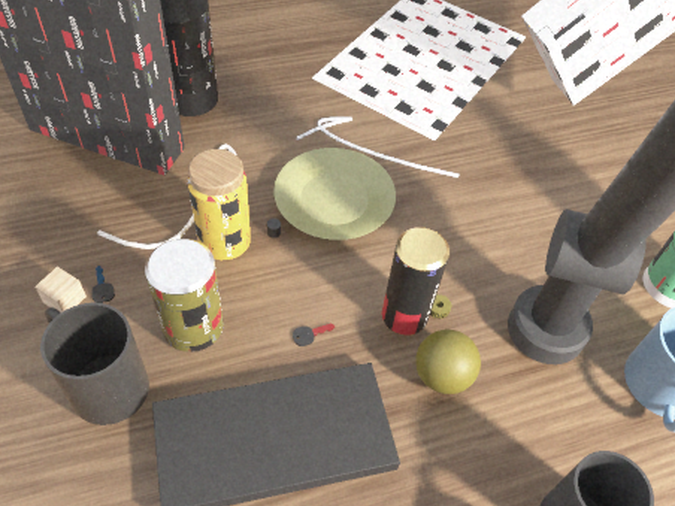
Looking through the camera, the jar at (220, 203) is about 72 centimeters away.
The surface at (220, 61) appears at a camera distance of 103 centimeters.
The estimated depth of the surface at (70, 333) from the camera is 66 centimeters.
